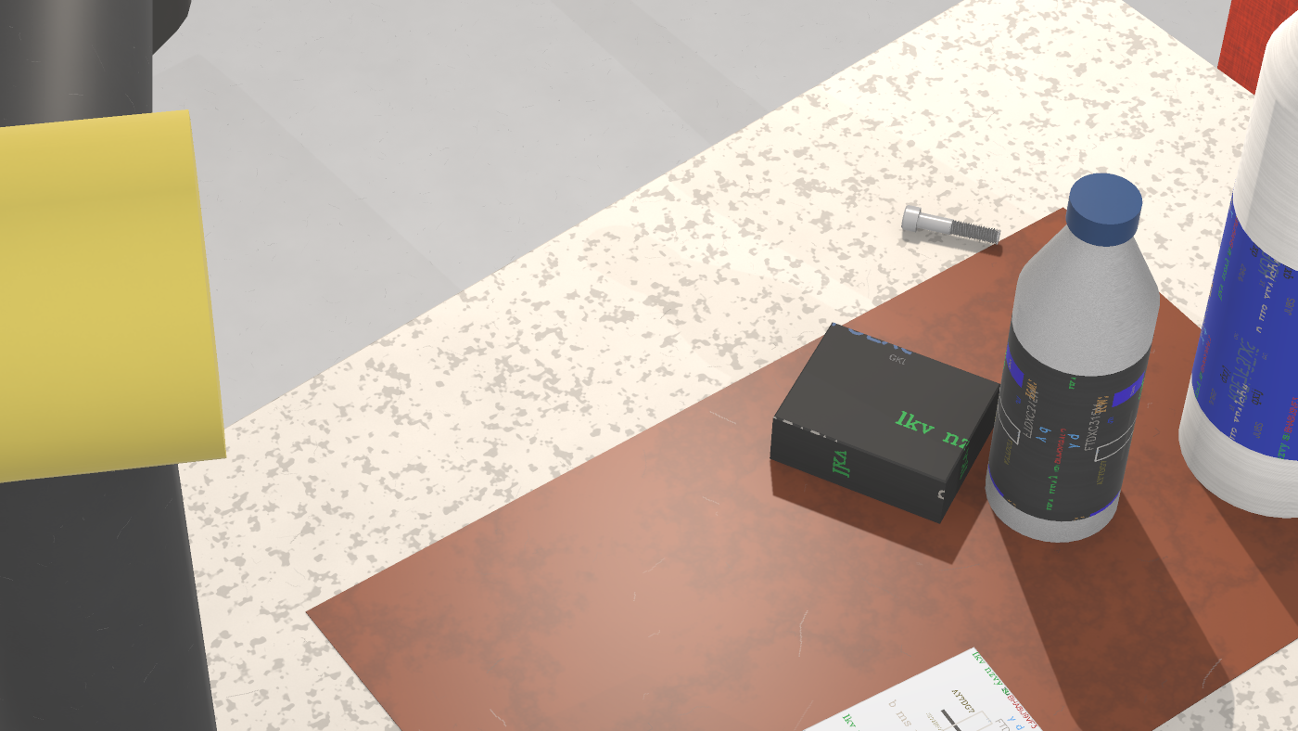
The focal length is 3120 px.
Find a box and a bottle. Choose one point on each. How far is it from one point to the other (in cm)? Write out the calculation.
Box: at (884, 422), depth ~ 140.8 cm
Bottle: at (1074, 369), depth ~ 131.8 cm
Difference in the image plane ~ 7.7 cm
Depth difference = 140.8 - 131.8 = 9.0 cm
Distance = sqrt(difference in the image plane**2 + depth difference**2) = sqrt(7.7**2 + 9.0**2) = 11.8 cm
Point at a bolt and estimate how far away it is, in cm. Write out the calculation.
Position in the image: (946, 225)
Edges: (903, 216), (998, 237)
Span in the image = sqrt((998 - 903)**2 + (237 - 216)**2) = 97 px
True span ~ 4.7 cm
Depth = focal length * true span / span in the image = 3120 * 4.7 / 97 = 151.2 cm
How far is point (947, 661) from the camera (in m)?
1.21
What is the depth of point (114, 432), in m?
0.75
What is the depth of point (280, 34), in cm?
256.1
